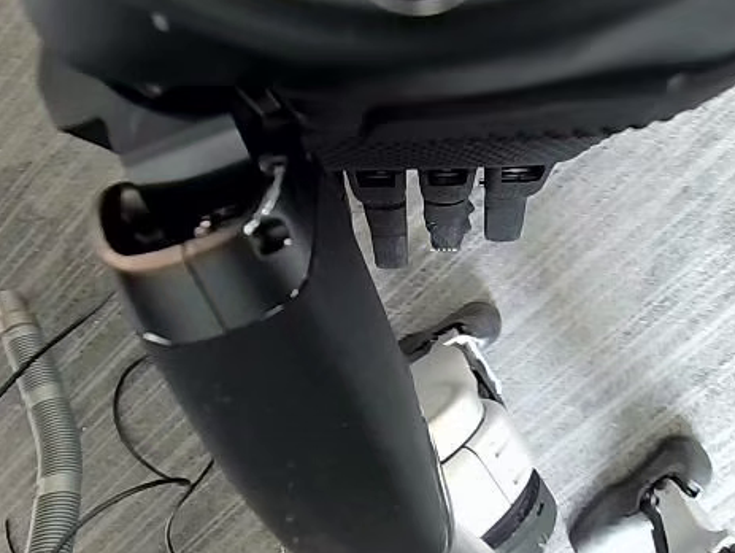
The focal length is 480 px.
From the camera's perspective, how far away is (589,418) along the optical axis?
22.38 inches

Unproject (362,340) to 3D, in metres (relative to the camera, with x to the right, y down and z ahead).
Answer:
(-0.001, 0.010, 0.071)

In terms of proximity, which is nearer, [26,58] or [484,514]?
[484,514]

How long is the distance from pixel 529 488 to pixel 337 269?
0.291 metres

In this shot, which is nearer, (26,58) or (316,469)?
(316,469)

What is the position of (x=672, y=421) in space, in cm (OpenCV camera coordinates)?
(36.8, 17.6, 55.7)

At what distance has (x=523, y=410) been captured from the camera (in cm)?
57.9

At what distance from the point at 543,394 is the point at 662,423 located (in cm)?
14.5

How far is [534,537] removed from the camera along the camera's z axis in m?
0.315

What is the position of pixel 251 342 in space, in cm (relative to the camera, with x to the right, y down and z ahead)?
(-1.5, 0.9, 6.2)

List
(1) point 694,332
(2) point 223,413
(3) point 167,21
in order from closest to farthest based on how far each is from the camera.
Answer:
(3) point 167,21, (2) point 223,413, (1) point 694,332

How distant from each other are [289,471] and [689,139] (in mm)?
627

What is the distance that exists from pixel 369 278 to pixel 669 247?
0.588 metres

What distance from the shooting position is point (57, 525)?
1.749 feet

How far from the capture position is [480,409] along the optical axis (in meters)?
0.275

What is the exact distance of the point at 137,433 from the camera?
640 millimetres

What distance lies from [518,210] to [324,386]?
0.318ft

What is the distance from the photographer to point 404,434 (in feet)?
0.261

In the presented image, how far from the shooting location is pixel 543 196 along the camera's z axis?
56.4cm

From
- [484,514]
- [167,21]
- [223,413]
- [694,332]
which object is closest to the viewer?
[167,21]

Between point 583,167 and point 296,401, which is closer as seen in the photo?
point 296,401

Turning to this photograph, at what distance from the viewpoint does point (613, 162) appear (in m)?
0.550

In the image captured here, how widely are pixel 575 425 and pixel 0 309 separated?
2.531 feet
